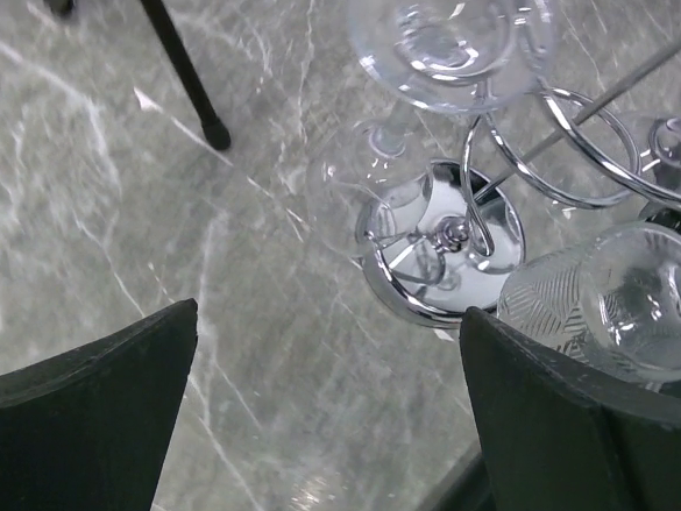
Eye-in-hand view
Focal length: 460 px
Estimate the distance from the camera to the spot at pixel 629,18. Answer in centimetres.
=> 52.6 cm.
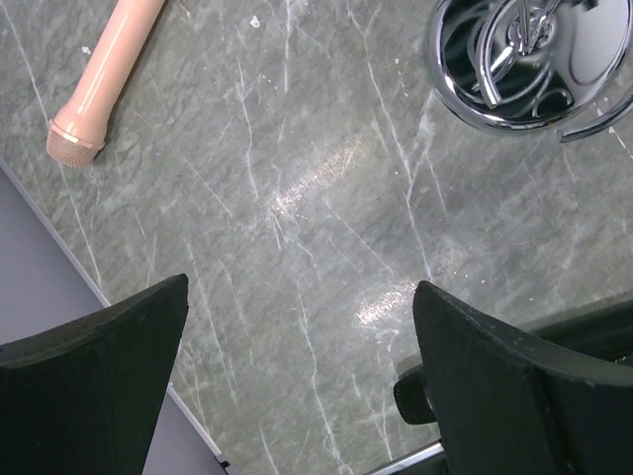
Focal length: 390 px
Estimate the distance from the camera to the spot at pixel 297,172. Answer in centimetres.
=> 37.0 cm.
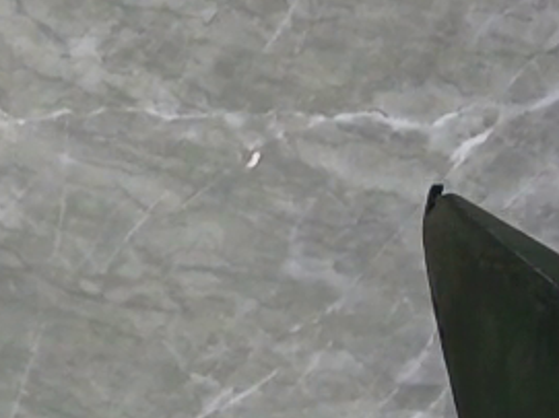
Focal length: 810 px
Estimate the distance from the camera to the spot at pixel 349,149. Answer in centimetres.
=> 35.3 cm.
